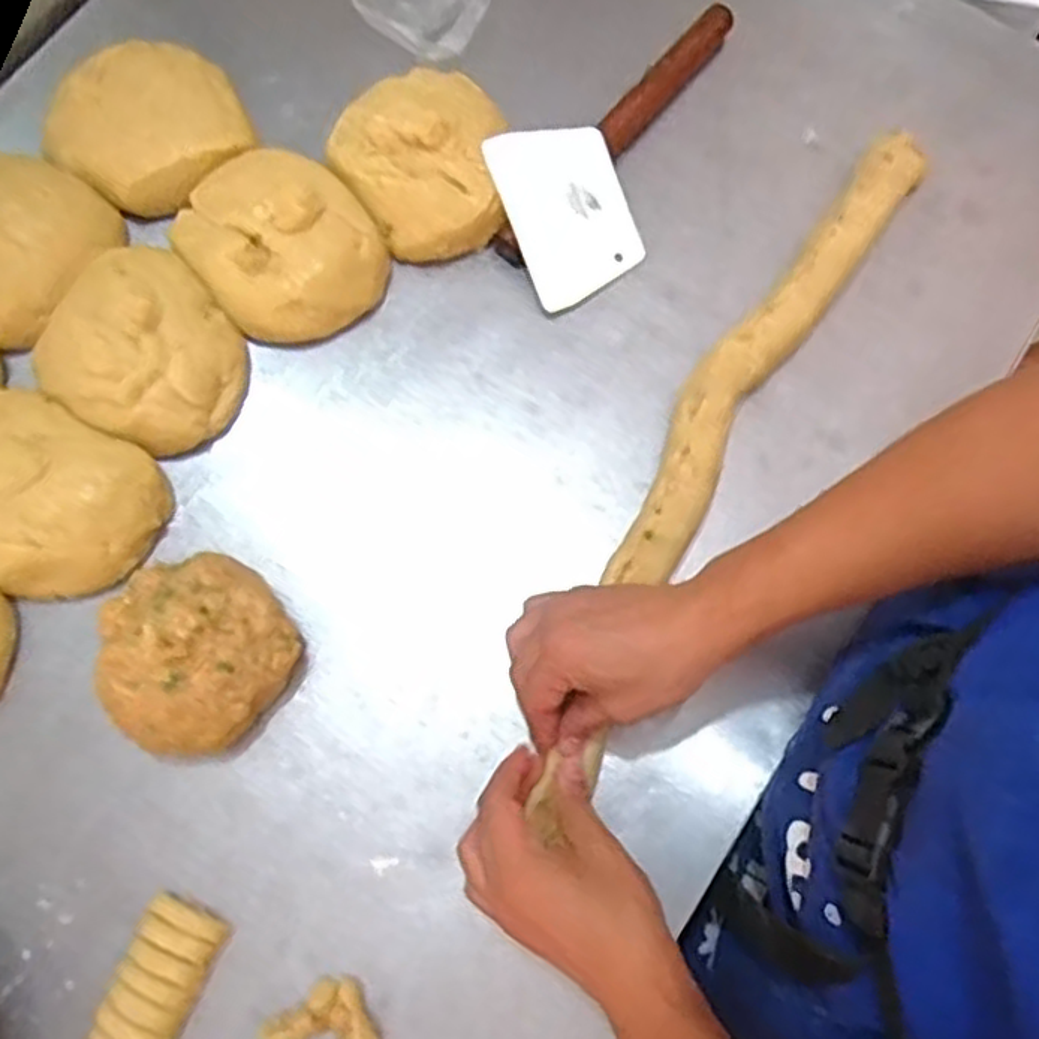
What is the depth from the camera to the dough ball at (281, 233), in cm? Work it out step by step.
Edge pixels: (218, 166), (349, 328)
True size across the line of sight ~ 15.2 cm
Size in pixels = sqrt((349 - 218)**2 + (328 - 166)**2) = 208 px
Focal length ~ 890 px
Depth = focal length * true size / size in pixels = 890 * 15.2 / 208 = 65.0 cm
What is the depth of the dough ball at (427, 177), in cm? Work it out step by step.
Edge pixels: (418, 66), (417, 264)
True size across the line of sight ~ 14.8 cm
Size in pixels = sqrt((418 - 417)**2 + (264 - 66)**2) = 198 px
Depth = focal length * true size / size in pixels = 890 * 14.8 / 198 = 66.5 cm
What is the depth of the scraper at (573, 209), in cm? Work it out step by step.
Edge pixels: (505, 132), (573, 307)
True size across the line of sight ~ 14.1 cm
Size in pixels = sqrt((573 - 505)**2 + (307 - 132)**2) = 188 px
Depth = focal length * true size / size in pixels = 890 * 14.1 / 188 = 66.8 cm
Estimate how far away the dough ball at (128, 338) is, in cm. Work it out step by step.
Edge pixels: (64, 294), (234, 419)
True size across the line of sight ~ 14.7 cm
Size in pixels = sqrt((234 - 64)**2 + (419 - 294)**2) = 211 px
Depth = focal length * true size / size in pixels = 890 * 14.7 / 211 = 62.0 cm
